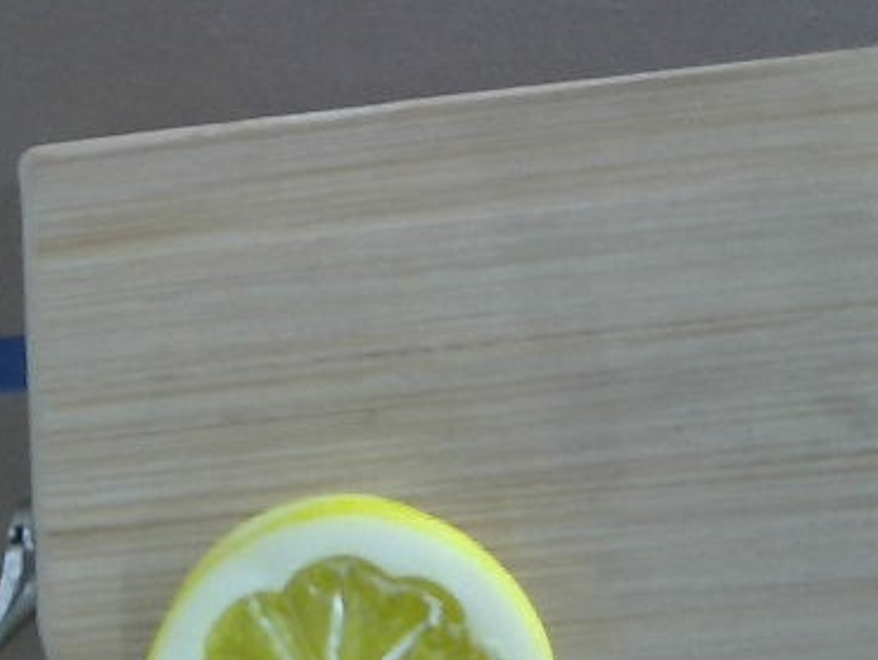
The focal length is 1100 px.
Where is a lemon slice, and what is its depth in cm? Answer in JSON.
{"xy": [347, 620], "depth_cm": 15.8}
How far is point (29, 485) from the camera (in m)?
0.197
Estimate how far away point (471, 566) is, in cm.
15.8
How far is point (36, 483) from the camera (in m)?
0.181
